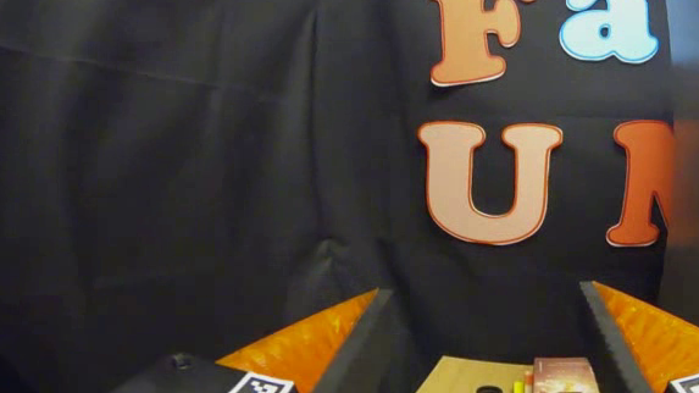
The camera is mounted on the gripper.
Query: The point at column 198, row 104 is how far from the camera? A rough figure will do.
Result: approximately 27 in
Query: Which is nearer to the camera, would you say: the point at column 329, row 65 or the point at column 553, row 18?
Result: the point at column 553, row 18
Query: Length of the straight line joining the point at column 467, row 376 and the point at column 329, row 65? A rough figure will do.
Result: approximately 36 in
Query: Give me the direct distance from the point at column 478, row 217 to the point at column 553, row 18. A rough figure will do.
Result: approximately 21 in
Query: Would you say the point at column 344, row 151 lies more than 30 in from where the camera is?
Result: yes
Query: Looking at this photo, is the point at column 467, row 376 or the point at column 583, row 193 farther from where the picture was taken?
Result: the point at column 467, row 376
Query: Distance of the point at column 478, row 217 from the lens? A rough figure will do.
Result: approximately 33 in
